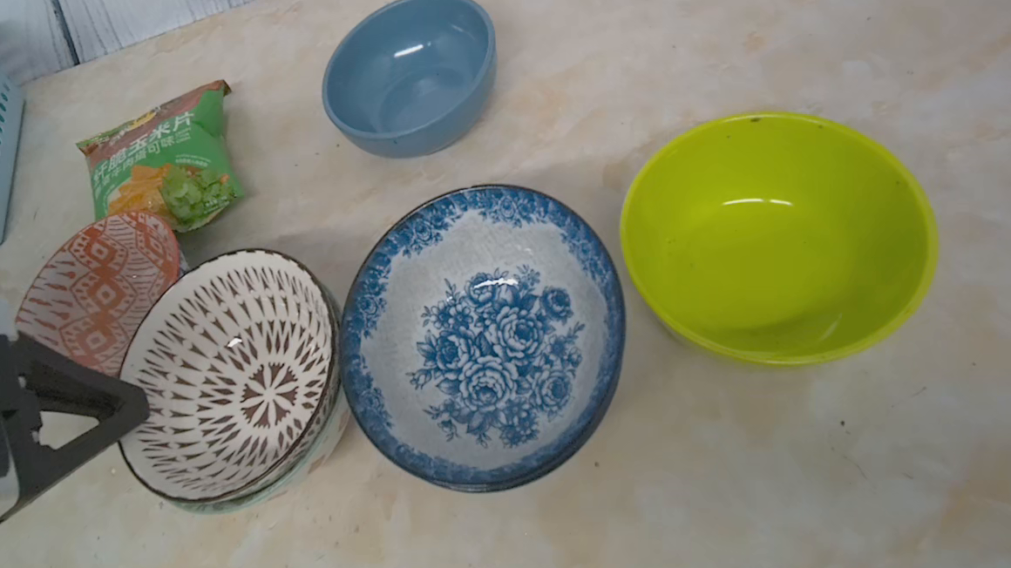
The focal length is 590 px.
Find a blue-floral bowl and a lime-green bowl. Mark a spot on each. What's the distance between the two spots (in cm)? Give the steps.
Blue-floral bowl: pixel (482, 321), depth ≈ 27.5 cm
Lime-green bowl: pixel (779, 238), depth ≈ 27.3 cm
Offset across the image ≈ 14.3 cm
Depth offset = 27.5 - 27.3 = 0.2 cm
Total distance = √(offset across the image² + depth offset²) = √(14.3² + 0.2²) = 14.3 cm
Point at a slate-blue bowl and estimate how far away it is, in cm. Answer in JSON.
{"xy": [413, 67], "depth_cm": 40.5}
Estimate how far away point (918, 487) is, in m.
0.222
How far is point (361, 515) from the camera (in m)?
0.285
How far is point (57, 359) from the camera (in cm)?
23.1
